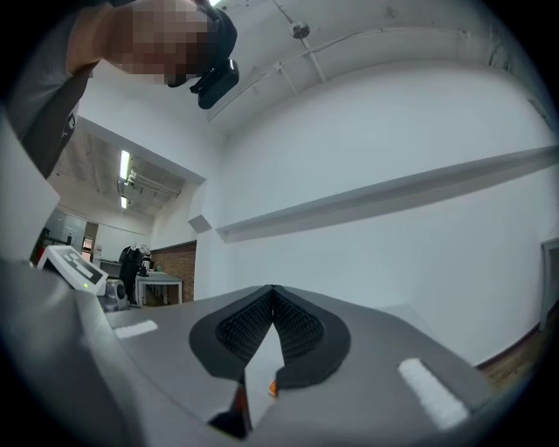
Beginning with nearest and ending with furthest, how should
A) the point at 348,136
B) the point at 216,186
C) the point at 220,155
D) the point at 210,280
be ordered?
the point at 348,136 → the point at 210,280 → the point at 216,186 → the point at 220,155

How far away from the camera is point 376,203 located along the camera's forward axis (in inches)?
29.61

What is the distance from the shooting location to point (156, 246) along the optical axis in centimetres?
343.7

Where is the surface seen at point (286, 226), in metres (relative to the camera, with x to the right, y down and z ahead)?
(0.071, 0.044, 1.099)

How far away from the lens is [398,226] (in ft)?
2.122

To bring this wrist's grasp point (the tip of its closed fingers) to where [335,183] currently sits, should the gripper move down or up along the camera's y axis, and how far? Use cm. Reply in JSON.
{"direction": "up", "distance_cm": 29.6}

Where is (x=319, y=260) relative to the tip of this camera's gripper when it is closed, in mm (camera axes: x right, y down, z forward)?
(293, 223, 776)

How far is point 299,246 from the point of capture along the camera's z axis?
99.4 cm

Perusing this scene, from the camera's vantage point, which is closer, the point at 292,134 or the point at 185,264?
the point at 292,134

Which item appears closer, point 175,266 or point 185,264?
point 185,264

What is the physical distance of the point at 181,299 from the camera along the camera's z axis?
1.873m

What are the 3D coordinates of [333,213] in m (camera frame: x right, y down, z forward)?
(0.394, -0.057, 0.908)

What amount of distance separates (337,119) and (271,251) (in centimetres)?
128.2

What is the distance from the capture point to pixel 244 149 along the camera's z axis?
1.527 metres

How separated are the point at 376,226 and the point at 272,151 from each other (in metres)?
1.105

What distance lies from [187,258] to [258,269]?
1794 mm

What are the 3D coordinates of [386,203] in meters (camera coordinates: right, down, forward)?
(0.703, -0.114, 0.715)

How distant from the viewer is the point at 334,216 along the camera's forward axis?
90.1cm

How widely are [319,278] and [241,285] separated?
0.791 metres

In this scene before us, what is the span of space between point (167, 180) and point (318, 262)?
13.666ft

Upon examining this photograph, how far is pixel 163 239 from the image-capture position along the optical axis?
2972 mm

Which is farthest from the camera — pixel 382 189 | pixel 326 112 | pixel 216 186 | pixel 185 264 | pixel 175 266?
pixel 175 266

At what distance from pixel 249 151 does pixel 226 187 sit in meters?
0.512

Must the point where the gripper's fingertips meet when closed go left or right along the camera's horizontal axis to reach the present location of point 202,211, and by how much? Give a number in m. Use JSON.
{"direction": "left", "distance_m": 0.840}

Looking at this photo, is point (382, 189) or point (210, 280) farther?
point (210, 280)

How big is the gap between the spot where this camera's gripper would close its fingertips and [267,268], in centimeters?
106.0

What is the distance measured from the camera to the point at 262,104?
149.2cm
